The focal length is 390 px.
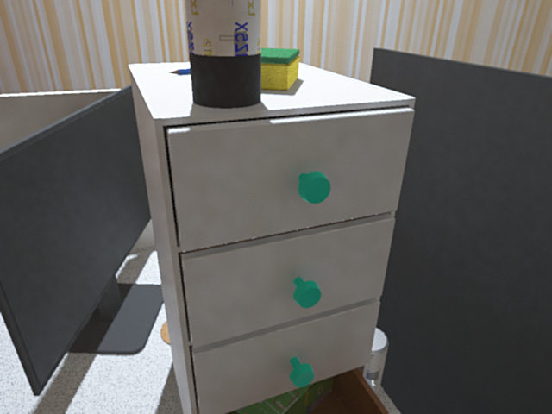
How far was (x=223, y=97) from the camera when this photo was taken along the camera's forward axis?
311mm

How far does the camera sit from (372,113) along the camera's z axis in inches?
13.41

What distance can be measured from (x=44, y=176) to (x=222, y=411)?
428 millimetres

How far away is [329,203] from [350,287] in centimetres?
11.5

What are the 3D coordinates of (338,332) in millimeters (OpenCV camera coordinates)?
(73, 146, 453)

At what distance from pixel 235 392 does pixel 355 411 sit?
0.21 metres

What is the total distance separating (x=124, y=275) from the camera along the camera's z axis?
103.4 cm

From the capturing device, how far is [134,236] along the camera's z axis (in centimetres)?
95.5

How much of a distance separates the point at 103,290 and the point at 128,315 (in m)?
0.12

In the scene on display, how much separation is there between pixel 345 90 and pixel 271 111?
11.6cm

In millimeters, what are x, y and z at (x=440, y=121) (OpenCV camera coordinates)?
(401, -209, 950)

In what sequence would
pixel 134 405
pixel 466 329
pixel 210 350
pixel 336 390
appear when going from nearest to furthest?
1. pixel 210 350
2. pixel 336 390
3. pixel 134 405
4. pixel 466 329

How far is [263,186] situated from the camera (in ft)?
1.08

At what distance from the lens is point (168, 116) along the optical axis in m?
0.29

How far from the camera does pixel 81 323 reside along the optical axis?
70.9 centimetres

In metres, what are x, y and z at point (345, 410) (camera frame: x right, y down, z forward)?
(0.101, 0.296, 0.567)

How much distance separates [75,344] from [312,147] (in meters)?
0.74

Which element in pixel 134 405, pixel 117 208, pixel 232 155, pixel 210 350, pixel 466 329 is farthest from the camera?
pixel 466 329

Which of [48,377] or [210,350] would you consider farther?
[48,377]

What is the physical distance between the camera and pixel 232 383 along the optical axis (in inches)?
16.64

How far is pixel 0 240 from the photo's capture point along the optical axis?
498 mm

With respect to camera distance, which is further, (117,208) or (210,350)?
(117,208)

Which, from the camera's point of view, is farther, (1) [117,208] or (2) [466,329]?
(2) [466,329]
